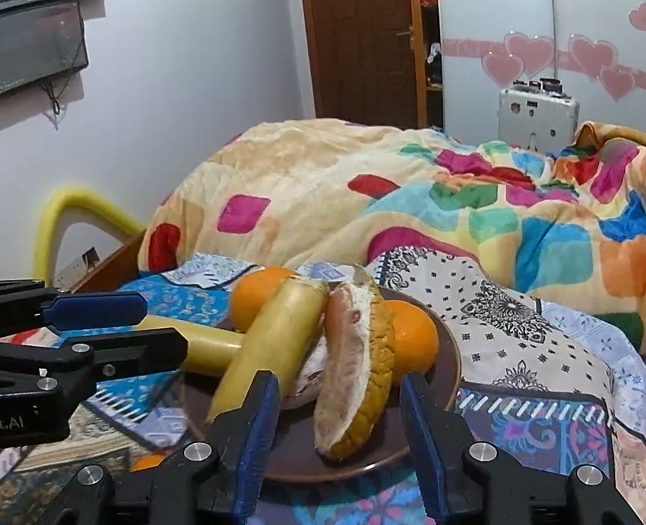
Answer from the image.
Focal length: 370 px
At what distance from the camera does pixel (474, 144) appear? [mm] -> 1816 millimeters
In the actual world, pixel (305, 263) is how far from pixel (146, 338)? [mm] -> 383 millimeters
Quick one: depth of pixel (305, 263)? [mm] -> 512 millimeters
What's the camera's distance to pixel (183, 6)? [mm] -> 1418 millimeters
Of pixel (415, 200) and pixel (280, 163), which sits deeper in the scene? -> pixel (280, 163)
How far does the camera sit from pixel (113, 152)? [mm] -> 1272 millimeters
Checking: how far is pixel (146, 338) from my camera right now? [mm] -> 133 millimeters
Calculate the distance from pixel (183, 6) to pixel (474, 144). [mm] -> 1694 millimeters
